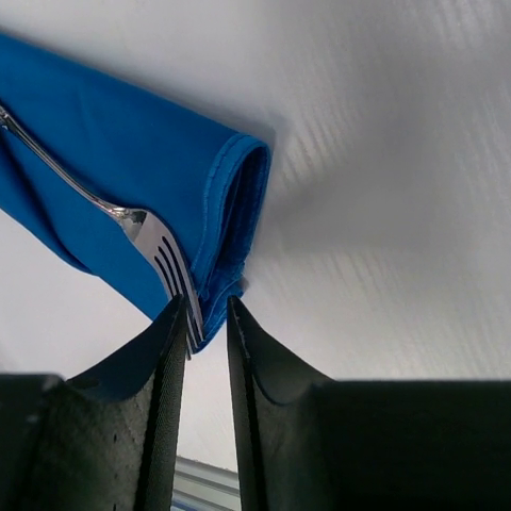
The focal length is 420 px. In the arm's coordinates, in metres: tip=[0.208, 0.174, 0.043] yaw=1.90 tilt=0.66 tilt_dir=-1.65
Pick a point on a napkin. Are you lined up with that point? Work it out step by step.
Napkin: pixel (115, 137)
Going straight down, the gripper lands at: (237, 274)
Error right in the image ≈ -0.053 m
Error up in the image ≈ 0.046 m
Image right, in the arm's axes = (cos(yaw), sin(yaw)) = (cos(1.90), sin(1.90)) = (-0.323, 0.946)
Image up, in the arm's axes = (-sin(yaw), cos(yaw)) = (-0.946, -0.323)
Move = error right × image right + error up × image up = -0.053 × (-0.323, 0.946) + 0.046 × (-0.946, -0.323) = (-0.026, -0.065) m
Target = tip + move = (0.208, 0.174) + (-0.026, -0.065) = (0.182, 0.109) m
Distance to move = √((-0.026)² + (-0.065)²) = 0.070 m
Lined up (within 0.02 m)? 0.070 ≥ 0.02, so no
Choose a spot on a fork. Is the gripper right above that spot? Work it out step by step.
Fork: pixel (154, 247)
Going straight down, the gripper lands at: (237, 274)
Error right in the image ≈ -0.035 m
Error up in the image ≈ 0.003 m
Image right, in the arm's axes = (cos(yaw), sin(yaw)) = (cos(1.90), sin(1.90)) = (-0.323, 0.946)
Image up, in the arm's axes = (-sin(yaw), cos(yaw)) = (-0.946, -0.323)
Move = error right × image right + error up × image up = -0.035 × (-0.323, 0.946) + 0.003 × (-0.946, -0.323) = (0.008, -0.034) m
Target = tip + move = (0.208, 0.174) + (0.008, -0.034) = (0.216, 0.140) m
Distance to move = √(0.008² + (-0.034)²) = 0.035 m
Lined up (within 0.02 m)? 0.035 ≥ 0.02, so no
